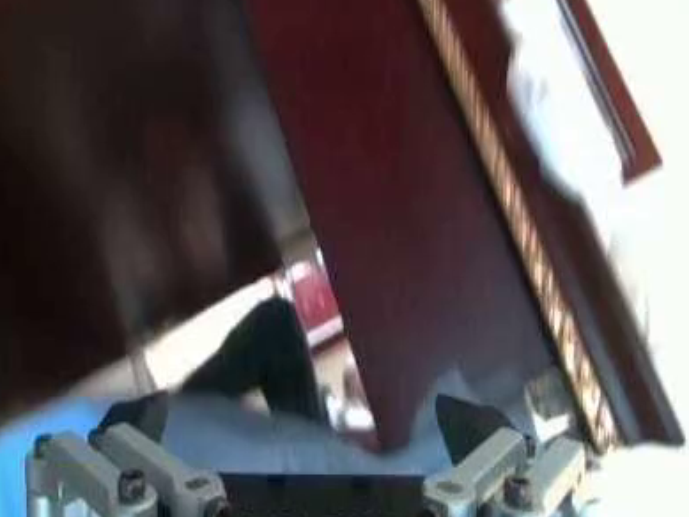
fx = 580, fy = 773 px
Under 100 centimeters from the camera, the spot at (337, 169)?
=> yes
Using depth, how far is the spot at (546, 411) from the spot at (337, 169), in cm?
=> About 18.1 centimeters.
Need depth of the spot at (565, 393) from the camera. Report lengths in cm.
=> The spot at (565, 393) sits about 38.6 centimeters away.
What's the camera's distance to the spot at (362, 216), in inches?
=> The spot at (362, 216) sits about 16.1 inches away.
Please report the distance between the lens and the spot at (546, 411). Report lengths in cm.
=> It's about 38.9 centimeters away.
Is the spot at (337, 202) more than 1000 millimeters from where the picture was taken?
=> no
